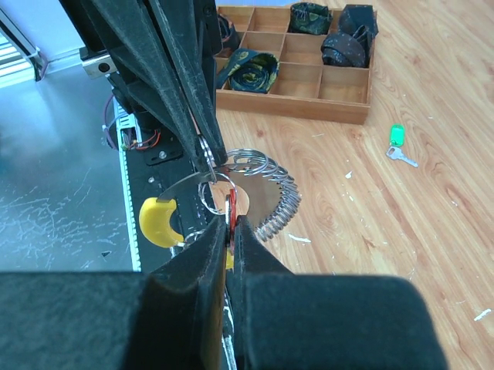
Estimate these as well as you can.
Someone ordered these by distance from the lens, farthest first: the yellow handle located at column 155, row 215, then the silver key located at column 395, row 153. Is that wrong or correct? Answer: Wrong
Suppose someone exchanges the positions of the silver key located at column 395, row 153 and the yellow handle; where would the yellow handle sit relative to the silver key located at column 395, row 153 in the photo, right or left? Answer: Right
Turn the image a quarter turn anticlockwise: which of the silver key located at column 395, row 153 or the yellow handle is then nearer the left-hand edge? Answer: The silver key
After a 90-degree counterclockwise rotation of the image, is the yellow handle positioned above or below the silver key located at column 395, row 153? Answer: Below
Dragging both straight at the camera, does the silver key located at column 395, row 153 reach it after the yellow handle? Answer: Yes
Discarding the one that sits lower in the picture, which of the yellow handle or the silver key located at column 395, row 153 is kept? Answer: The silver key
